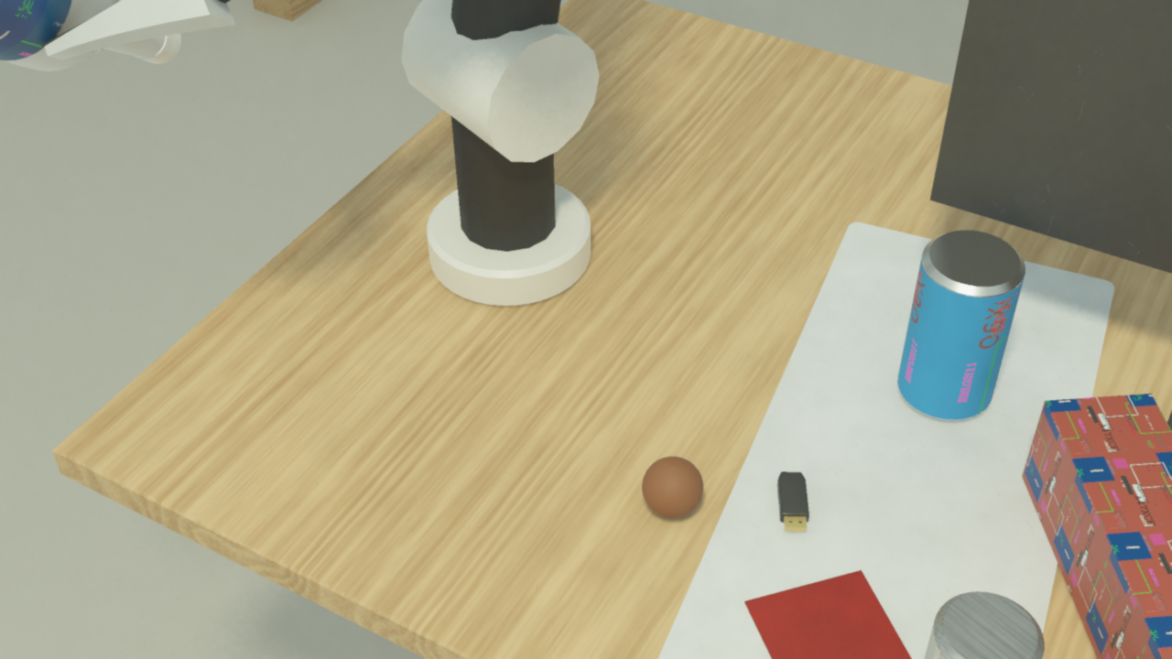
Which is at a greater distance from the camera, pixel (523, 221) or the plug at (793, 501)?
Pixel (523, 221).
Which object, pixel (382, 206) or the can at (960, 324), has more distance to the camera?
Pixel (382, 206).
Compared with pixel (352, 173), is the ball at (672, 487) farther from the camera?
No.
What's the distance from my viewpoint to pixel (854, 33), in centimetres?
286.1 cm.
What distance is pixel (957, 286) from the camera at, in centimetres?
89.3 cm.
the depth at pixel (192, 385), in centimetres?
100.7 cm.
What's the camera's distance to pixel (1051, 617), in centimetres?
85.4 cm.
